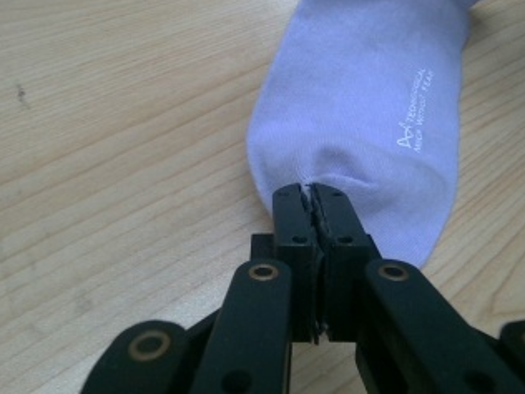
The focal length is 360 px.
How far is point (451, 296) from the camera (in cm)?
12.1
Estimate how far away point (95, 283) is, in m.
0.12
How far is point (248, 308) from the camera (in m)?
0.06
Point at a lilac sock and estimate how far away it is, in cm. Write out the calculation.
Position in the image: (369, 102)
Endpoints: (256, 104), (457, 132)
Size in the image = √((457 - 256)² + (132 - 104)²) = 203 px
True size ≈ 7.9 cm
Distance from the camera = focal length × true size / size in the image = 360 × 7.9 / 203 = 14.0 cm
